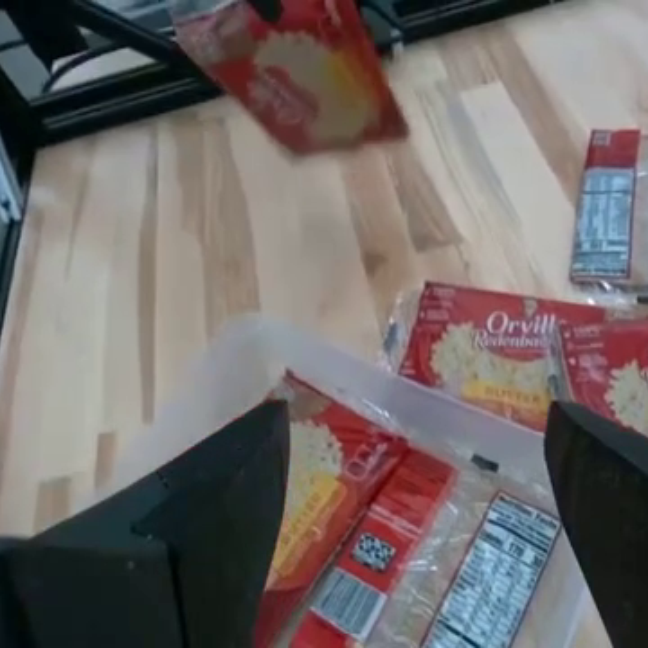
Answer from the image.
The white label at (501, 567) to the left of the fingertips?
No.
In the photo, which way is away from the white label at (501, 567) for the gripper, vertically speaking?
Up.
